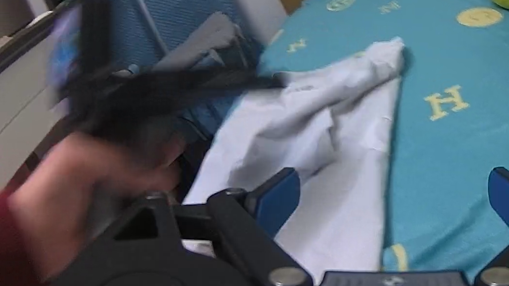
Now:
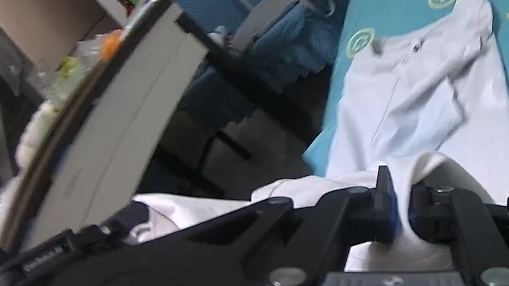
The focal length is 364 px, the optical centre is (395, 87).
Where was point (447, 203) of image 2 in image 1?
on the gripper
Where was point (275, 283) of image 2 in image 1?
on the gripper
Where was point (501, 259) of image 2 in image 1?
on the gripper
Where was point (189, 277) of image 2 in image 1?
on the gripper
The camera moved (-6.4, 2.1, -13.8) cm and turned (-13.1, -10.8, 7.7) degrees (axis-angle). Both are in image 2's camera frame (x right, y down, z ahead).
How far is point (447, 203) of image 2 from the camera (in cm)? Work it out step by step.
In image 1: it moves with the camera, so can't triangulate
Depth ≈ 9.6 cm
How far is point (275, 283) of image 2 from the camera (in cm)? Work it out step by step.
In image 1: it moves with the camera, so can't triangulate
Depth ≈ 5.5 cm
